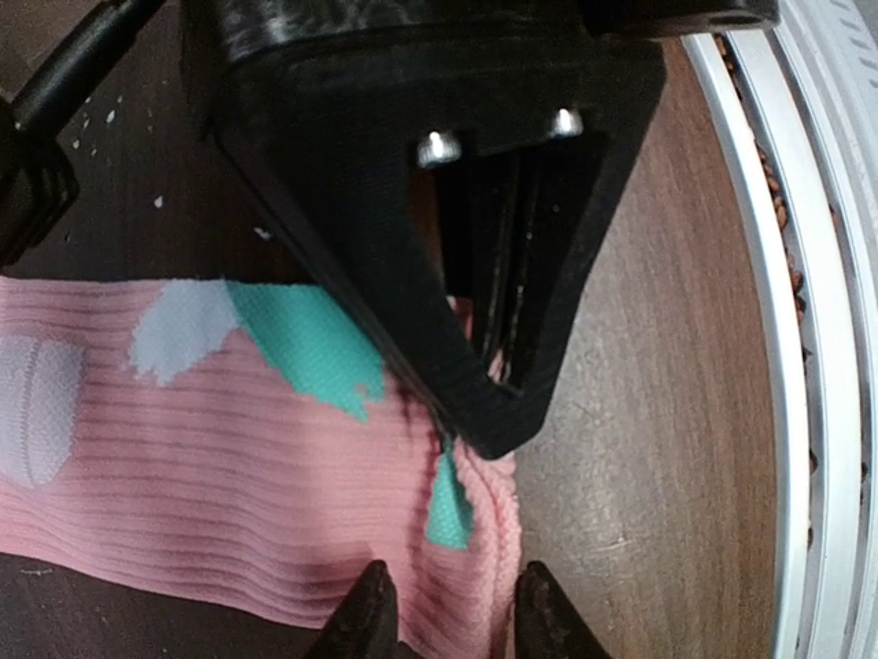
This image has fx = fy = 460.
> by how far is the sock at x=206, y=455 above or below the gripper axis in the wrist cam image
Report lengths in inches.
Up 0.8in
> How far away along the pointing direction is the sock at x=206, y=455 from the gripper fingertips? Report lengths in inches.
0.6in
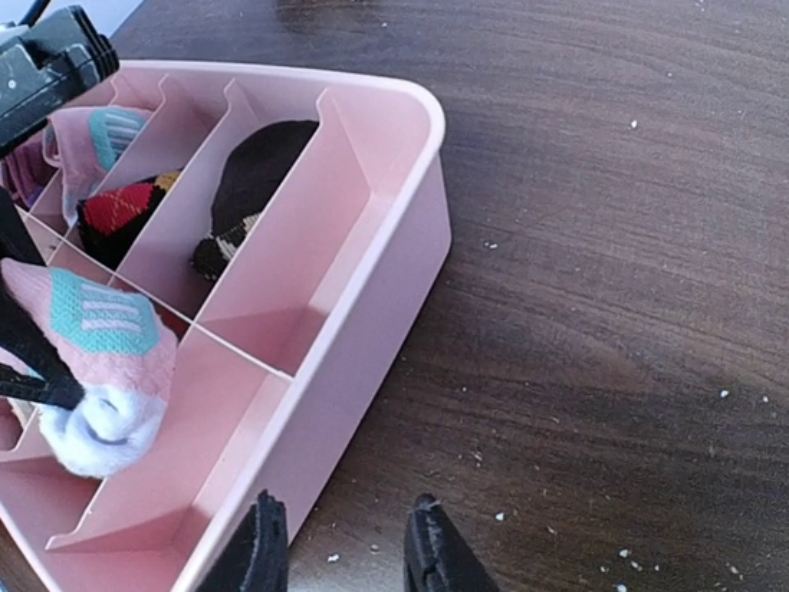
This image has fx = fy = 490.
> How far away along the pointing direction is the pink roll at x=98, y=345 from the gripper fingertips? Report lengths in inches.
2.4in
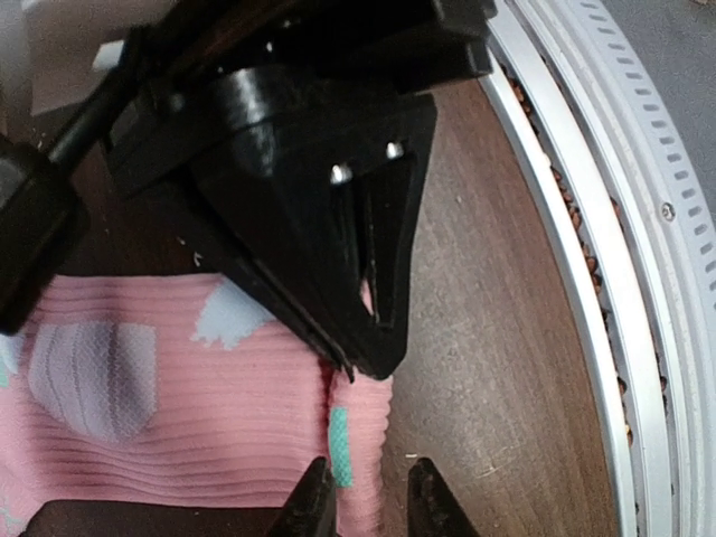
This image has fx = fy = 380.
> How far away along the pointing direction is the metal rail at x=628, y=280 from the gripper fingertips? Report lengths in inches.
2.9in
